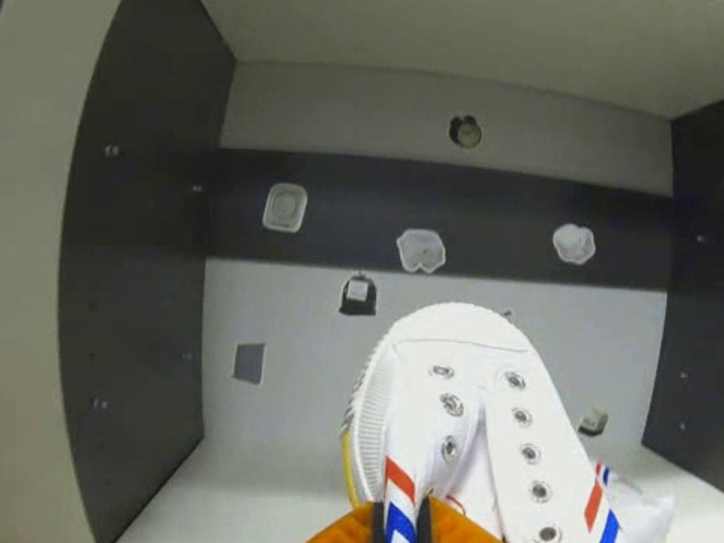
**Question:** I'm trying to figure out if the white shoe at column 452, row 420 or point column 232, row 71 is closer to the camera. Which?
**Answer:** The white shoe at column 452, row 420

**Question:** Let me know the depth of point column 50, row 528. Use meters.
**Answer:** 0.14 m

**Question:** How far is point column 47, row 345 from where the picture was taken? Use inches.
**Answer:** 6 in

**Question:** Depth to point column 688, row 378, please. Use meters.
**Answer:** 0.39 m

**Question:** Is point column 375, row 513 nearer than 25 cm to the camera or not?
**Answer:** Yes

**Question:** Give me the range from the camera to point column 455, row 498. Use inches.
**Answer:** 5 in

